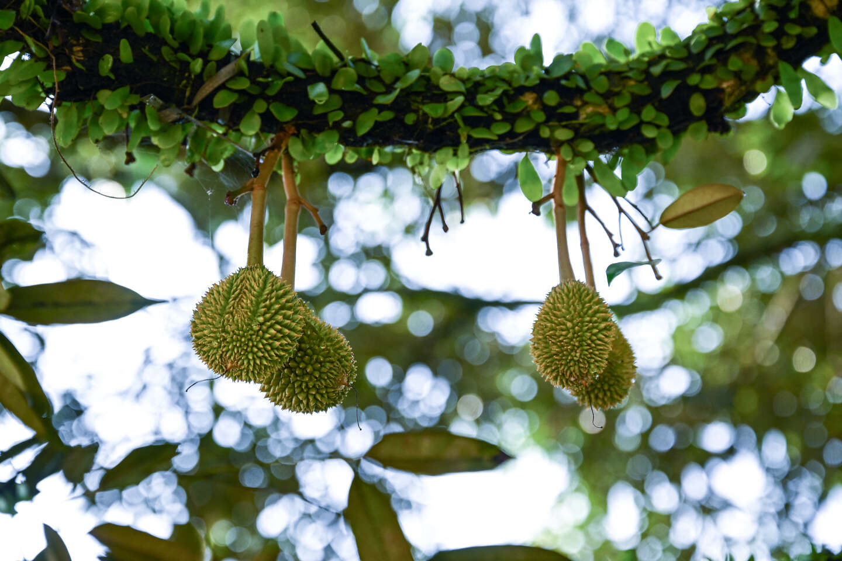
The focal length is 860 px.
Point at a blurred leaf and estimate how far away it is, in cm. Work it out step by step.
Position in the image: (435, 453)
Endpoints: (369, 450), (509, 457)
Size in the image = √((509 - 369)² + (457 - 450)²) = 140 px
Real size ≈ 12.3 cm
Depth = focal length × real size / size in the image = 860 × 12.3 / 140 = 75.6 cm
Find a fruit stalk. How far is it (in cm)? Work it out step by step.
Position in the image: (289, 220)
Endpoints: (285, 151), (290, 287)
Size in the image = √((290 - 285)² + (287 - 151)²) = 136 px
Real size ≈ 12.2 cm
Depth = focal length × real size / size in the image = 860 × 12.2 / 136 = 77.1 cm
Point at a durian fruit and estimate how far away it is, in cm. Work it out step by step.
Position in the image: (247, 325)
Endpoints: (213, 370), (281, 279)
Size in the image = √((281 - 213)² + (370 - 279)²) = 114 px
Real size ≈ 9.3 cm
Depth = focal length × real size / size in the image = 860 × 9.3 / 114 = 70.2 cm
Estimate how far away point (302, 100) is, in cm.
75.3
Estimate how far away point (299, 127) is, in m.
0.770
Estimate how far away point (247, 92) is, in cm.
74.3
